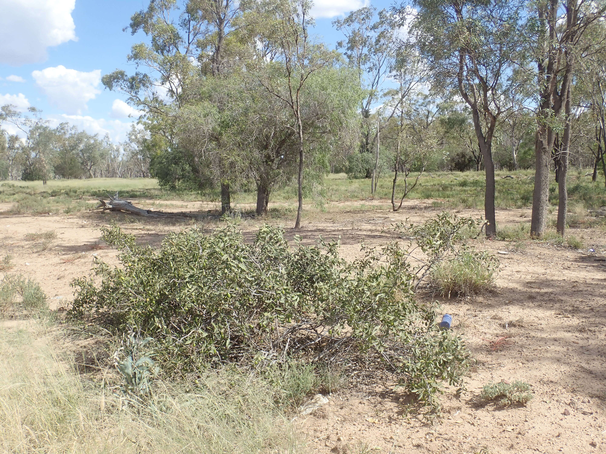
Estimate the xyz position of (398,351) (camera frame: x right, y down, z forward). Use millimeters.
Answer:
(909, 1194, 4078)

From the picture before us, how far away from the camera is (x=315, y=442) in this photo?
3121 millimetres

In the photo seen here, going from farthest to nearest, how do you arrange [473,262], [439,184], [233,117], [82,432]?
[439,184] → [233,117] → [473,262] → [82,432]

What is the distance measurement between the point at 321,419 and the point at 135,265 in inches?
99.1

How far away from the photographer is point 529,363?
415cm

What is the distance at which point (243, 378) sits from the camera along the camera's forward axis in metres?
3.43

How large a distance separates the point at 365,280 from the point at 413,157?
1575 cm

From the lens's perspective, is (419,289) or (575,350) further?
(419,289)

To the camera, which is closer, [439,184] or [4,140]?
[439,184]

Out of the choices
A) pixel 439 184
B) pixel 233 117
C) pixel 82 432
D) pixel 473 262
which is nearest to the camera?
pixel 82 432

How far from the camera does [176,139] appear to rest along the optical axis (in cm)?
1608

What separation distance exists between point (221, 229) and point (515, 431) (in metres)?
3.11

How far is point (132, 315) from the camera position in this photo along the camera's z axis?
13.2ft

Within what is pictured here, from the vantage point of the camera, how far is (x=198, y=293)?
382 cm

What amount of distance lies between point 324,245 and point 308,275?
1.19 ft

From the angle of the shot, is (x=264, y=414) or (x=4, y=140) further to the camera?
(x=4, y=140)

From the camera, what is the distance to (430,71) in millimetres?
10820

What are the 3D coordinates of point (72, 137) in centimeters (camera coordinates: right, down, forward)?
(-3741, -1458, 6931)

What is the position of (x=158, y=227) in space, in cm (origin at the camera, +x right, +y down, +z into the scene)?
(-469, 1, 1391)

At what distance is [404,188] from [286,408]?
26496 mm

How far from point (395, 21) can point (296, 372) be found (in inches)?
416

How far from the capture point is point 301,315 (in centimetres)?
434

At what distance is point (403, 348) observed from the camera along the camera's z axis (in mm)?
3975
